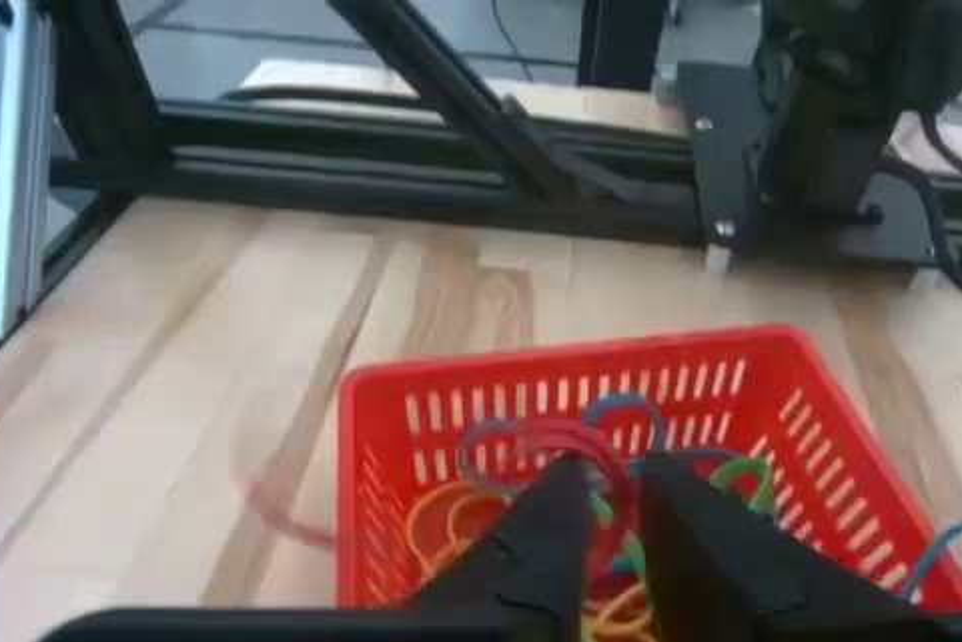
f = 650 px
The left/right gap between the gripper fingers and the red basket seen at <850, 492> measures 3.1in to the right.
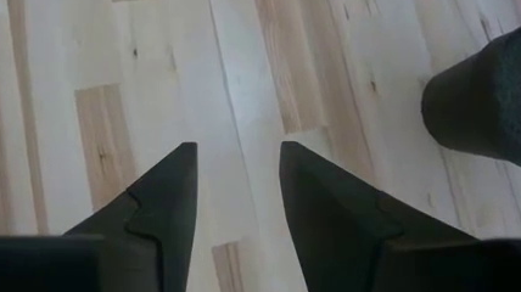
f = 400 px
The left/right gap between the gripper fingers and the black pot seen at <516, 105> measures 9.5in to the right.
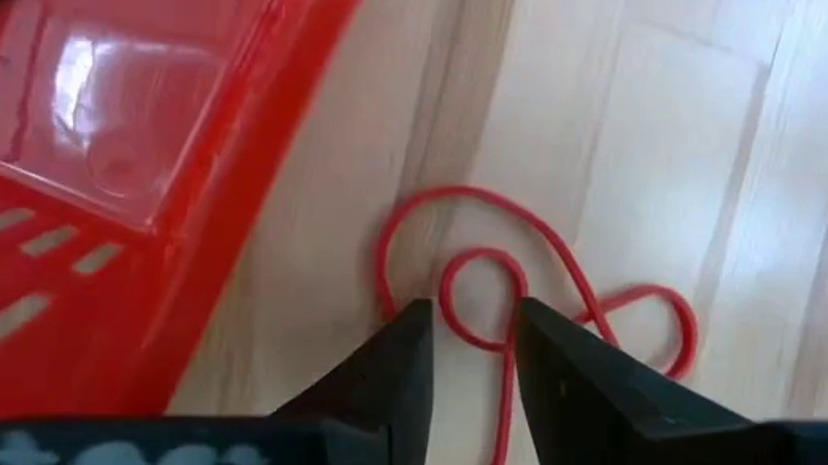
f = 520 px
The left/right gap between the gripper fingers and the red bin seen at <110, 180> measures 2.9in to the left.
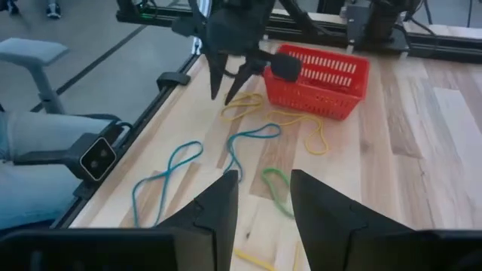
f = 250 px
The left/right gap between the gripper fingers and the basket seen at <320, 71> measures 5.1in to the right.
